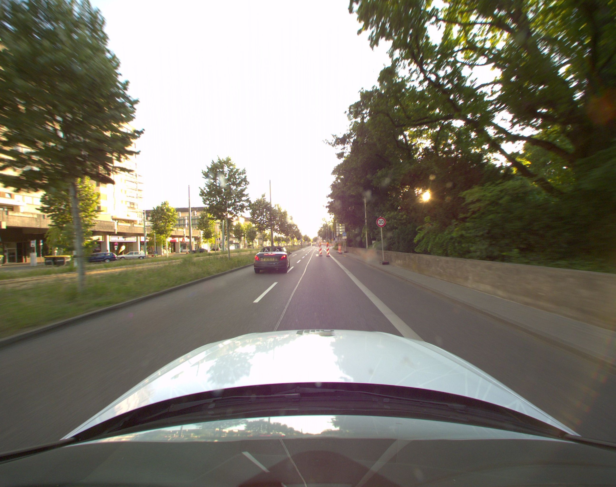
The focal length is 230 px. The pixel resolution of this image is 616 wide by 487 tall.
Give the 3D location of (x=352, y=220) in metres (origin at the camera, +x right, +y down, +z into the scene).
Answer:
(5.93, -3.11, 34.08)

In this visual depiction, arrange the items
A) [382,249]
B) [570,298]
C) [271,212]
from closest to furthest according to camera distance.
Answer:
1. [570,298]
2. [382,249]
3. [271,212]

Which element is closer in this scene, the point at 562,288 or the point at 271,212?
the point at 562,288

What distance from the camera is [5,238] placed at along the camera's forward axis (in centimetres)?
3236

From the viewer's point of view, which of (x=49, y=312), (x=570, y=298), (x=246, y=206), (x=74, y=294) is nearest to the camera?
(x=570, y=298)

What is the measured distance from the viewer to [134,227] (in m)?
46.1

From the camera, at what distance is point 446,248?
30.0ft

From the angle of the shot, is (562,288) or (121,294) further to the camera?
(121,294)

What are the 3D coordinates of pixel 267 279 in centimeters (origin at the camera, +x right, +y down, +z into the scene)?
(-187, 155, 967)

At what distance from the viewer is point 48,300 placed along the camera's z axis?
17.4 ft

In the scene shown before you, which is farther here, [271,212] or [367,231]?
[271,212]

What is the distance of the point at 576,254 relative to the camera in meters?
6.04

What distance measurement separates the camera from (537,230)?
5.63 metres

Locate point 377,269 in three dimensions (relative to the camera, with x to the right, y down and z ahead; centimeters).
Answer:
(364, 149, 1300)

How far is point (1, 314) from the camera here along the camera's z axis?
4.46 meters

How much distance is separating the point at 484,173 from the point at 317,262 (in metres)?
11.7

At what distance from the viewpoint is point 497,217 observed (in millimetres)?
6566

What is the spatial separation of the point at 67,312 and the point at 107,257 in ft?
125

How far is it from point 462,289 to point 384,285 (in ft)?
7.74

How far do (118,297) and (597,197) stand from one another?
1151 cm

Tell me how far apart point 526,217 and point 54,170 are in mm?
11802

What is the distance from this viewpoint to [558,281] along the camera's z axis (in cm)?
416

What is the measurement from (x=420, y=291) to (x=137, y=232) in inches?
2190
